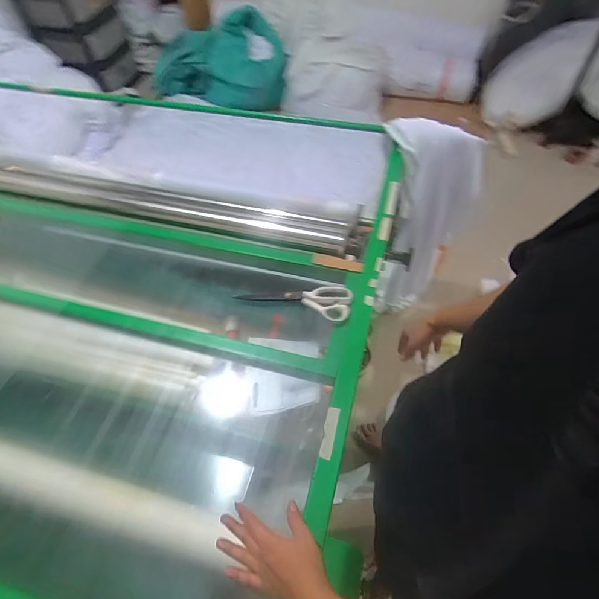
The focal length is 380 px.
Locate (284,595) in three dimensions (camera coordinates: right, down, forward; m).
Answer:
(-0.019, 0.387, 0.499)

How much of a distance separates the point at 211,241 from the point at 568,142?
228.2cm

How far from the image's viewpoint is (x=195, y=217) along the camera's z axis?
968mm

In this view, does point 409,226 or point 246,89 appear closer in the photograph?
point 409,226

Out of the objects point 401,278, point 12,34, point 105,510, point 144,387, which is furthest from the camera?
point 12,34

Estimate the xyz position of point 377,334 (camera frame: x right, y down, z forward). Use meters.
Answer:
(0.332, 0.147, 1.620)

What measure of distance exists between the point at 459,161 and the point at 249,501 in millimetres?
1148

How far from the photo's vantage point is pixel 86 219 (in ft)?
3.284

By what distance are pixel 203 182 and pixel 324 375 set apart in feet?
7.753

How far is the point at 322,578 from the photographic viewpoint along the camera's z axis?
1.581 ft

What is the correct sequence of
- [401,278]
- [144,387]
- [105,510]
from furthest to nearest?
1. [401,278]
2. [144,387]
3. [105,510]

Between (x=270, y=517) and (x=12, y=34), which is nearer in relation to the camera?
(x=270, y=517)

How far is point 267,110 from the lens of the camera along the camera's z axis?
243.4 cm

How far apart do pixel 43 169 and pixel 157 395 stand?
32.20 inches

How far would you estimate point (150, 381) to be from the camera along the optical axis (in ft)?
3.441

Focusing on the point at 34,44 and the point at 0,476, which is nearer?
the point at 0,476

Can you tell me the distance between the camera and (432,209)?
1.200 m

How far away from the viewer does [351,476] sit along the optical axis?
1019 mm

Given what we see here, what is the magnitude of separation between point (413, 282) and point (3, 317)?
1515mm

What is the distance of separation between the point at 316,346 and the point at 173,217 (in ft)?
1.738

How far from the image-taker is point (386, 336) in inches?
63.65

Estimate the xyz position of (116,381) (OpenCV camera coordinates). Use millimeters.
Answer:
(-509, 229, 1059)

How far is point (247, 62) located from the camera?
230.4cm
